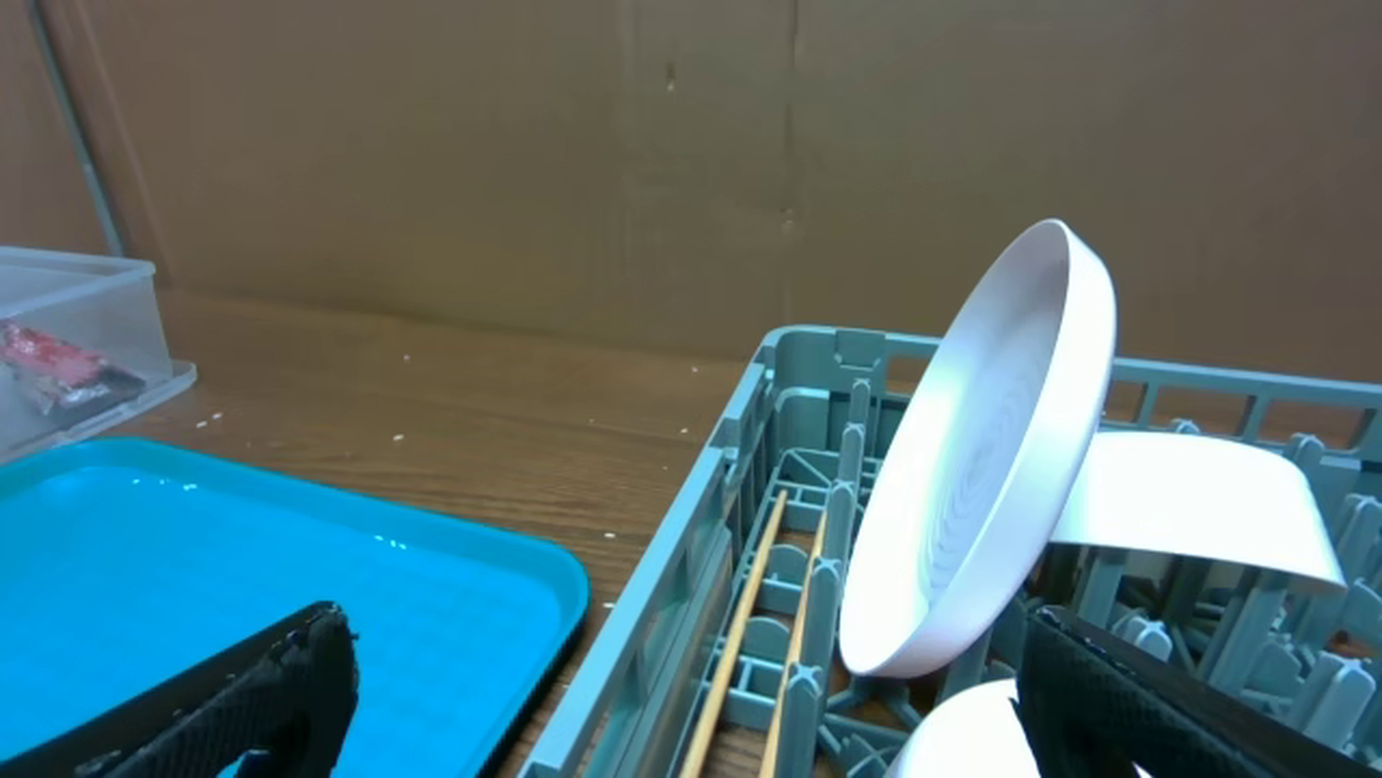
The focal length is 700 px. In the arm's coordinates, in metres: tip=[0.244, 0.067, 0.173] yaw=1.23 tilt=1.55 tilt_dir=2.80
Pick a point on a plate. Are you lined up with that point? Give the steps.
Plate: at (983, 454)
Where the gripper would land, going straight down: below the picture
Gap right in the picture: about 0.123 m
Gap up in the picture: about 0.179 m
Picture right, in the arm's axes = (cos(yaw), sin(yaw)) = (cos(1.23), sin(1.23)) = (0.334, 0.942)
Picture up, in the arm's axes = (-sin(yaw), cos(yaw)) = (-0.942, 0.334)
Move = gap right * picture right + gap up * picture up = 0.123 * (0.334, 0.942) + 0.179 * (-0.942, 0.334) = (-0.128, 0.176) m
New position = tip + move = (0.244, 0.067) + (-0.128, 0.176) = (0.116, 0.243) m
Distance to move = sqrt((-0.128)^2 + 0.176^2) = 0.218 m
Lined up (within 0.02 m)? 0.218 >= 0.02, so no
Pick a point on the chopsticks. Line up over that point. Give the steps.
Chopsticks: at (743, 610)
Where the gripper would land, going straight down: below the picture
Gap right in the picture: about 0.026 m
Gap up in the picture: about 0.177 m
Picture right, in the arm's axes = (cos(yaw), sin(yaw)) = (cos(1.23), sin(1.23)) = (0.334, 0.942)
Picture up, in the arm's axes = (-sin(yaw), cos(yaw)) = (-0.942, 0.334)
Move = gap right * picture right + gap up * picture up = 0.026 * (0.334, 0.942) + 0.177 * (-0.942, 0.334) = (-0.158, 0.084) m
New position = tip + move = (0.244, 0.067) + (-0.158, 0.084) = (0.086, 0.151) m
Distance to move = sqrt((-0.158)^2 + 0.084^2) = 0.179 m
Lined up before the move (within 0.02 m)? 0.179 >= 0.02, so no
